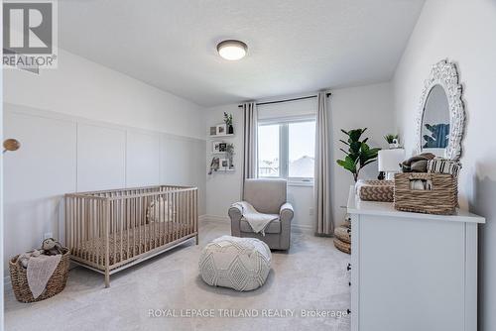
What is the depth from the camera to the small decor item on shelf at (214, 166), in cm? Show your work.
Edges: (215, 156), (211, 174)
Actual span across the view: about 37.1 cm
Span in the image = sqrt((215 - 211)^2 + (174 - 156)^2) = 18 px
Focal length: about 230 px
Distance from the camera = focal length * actual span / span in the image = 230 * 37.1 / 18 = 474.1 cm
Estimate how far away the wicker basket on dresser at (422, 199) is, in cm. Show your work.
Edges: (393, 194), (457, 196)
Actual span across the view: about 28.5 cm
Span in the image = sqrt((457 - 393)^2 + (196 - 194)^2) = 64 px
Distance from the camera = focal length * actual span / span in the image = 230 * 28.5 / 64 = 102.4 cm
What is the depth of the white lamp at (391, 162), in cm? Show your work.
Edges: (391, 148), (391, 179)
Actual span across the view: about 27.9 cm
Span in the image = 179 - 148 = 31 px
Distance from the camera = focal length * actual span / span in the image = 230 * 27.9 / 31 = 207.0 cm
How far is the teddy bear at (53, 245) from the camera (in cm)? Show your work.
Edges: (40, 248), (63, 248)
Actual span across the view: about 21.3 cm
Span in the image = 63 - 40 = 23 px
Distance from the camera = focal length * actual span / span in the image = 230 * 21.3 / 23 = 213.0 cm
